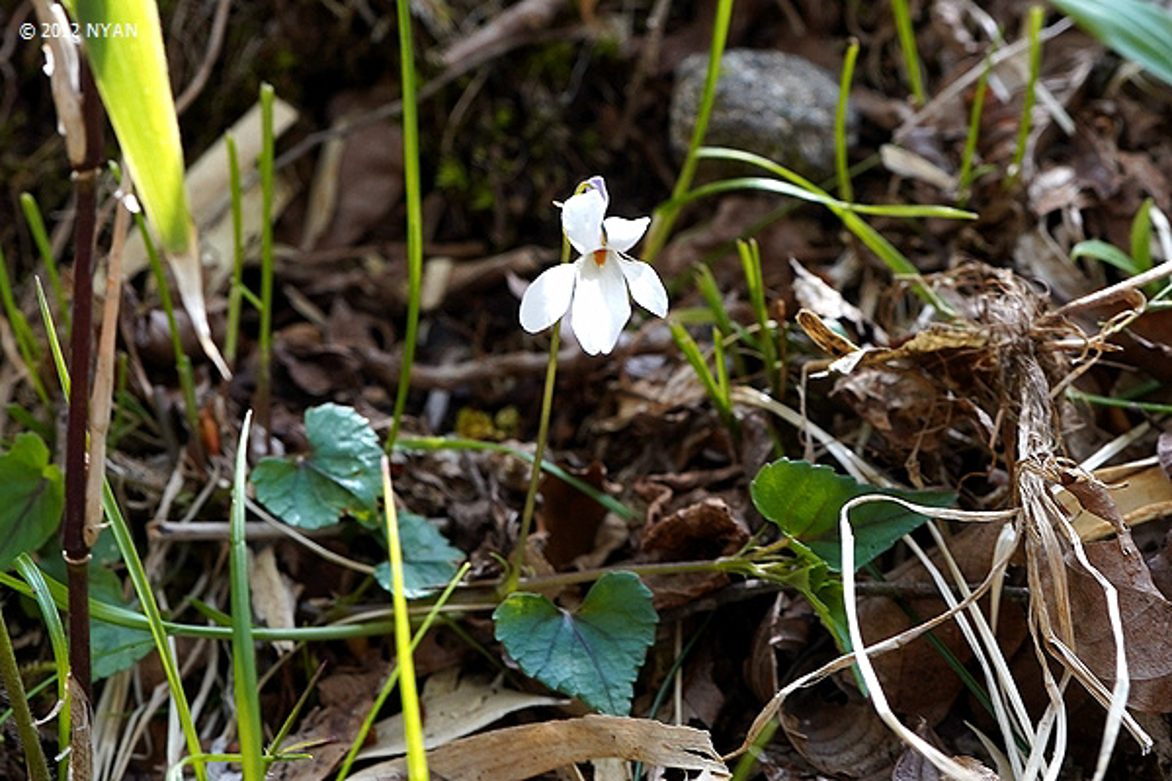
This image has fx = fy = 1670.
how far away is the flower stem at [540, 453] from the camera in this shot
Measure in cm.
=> The depth is 20.2 cm.
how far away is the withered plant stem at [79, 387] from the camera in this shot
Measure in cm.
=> The depth is 17.7 cm.
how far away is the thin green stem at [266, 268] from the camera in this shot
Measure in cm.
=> The depth is 22.4 cm.
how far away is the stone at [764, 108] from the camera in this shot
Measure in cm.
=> The depth is 28.5 cm.
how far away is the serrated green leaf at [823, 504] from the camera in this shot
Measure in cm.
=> The depth is 19.8 cm.
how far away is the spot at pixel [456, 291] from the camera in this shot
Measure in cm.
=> The depth is 29.3 cm.
